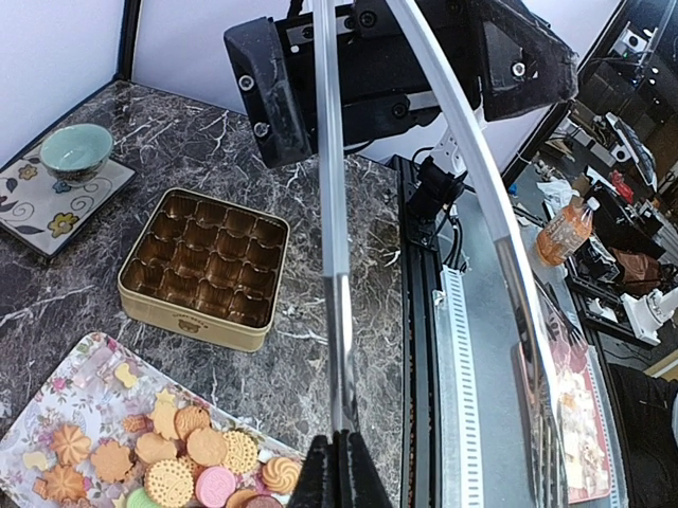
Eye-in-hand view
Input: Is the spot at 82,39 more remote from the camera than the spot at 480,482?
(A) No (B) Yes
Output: (B)
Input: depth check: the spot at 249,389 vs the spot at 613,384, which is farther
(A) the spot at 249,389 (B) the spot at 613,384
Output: (B)
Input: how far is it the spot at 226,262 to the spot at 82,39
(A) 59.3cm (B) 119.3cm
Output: (A)
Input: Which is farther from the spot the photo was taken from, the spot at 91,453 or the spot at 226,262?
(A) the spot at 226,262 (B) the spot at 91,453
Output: (A)
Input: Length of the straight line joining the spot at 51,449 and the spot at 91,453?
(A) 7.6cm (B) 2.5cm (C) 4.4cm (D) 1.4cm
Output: (C)
